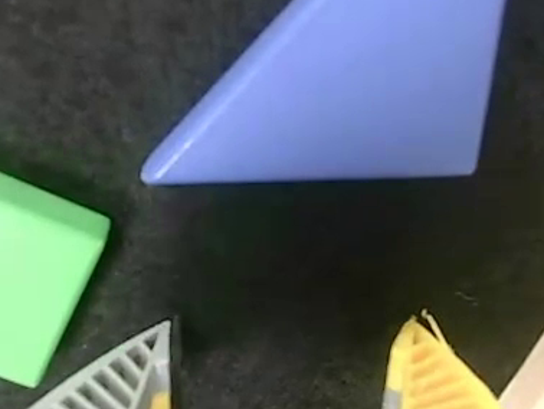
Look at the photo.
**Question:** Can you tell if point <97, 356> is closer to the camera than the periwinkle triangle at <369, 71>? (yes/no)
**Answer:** no

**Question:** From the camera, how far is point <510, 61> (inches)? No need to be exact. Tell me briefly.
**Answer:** The z-distance from the camera to point <510, 61> is 4 in.

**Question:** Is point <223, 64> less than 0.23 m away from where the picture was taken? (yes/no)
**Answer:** yes

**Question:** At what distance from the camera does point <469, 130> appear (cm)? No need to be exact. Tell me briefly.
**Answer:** In camera coordinates, point <469, 130> has a depth of 9 cm.

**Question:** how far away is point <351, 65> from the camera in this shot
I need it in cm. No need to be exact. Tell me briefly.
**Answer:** The depth of point <351, 65> is 9 cm.

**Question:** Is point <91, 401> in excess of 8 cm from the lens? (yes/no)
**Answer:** yes

